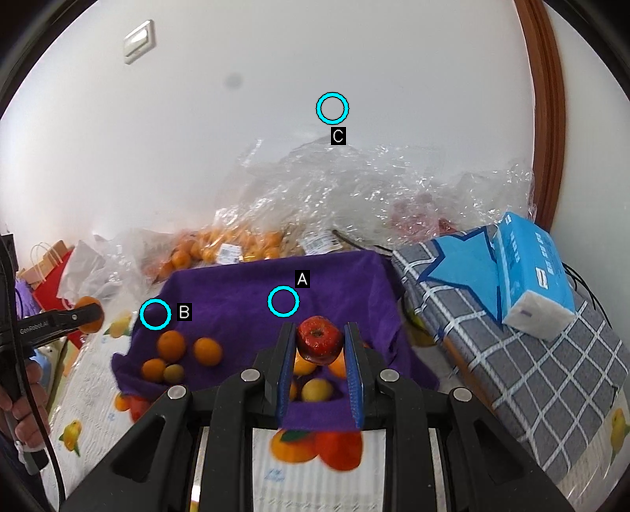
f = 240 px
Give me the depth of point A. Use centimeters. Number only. 31.9
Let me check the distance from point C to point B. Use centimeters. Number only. 42.7
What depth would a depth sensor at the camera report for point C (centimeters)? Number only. 34.4
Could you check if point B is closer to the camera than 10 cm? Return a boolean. False
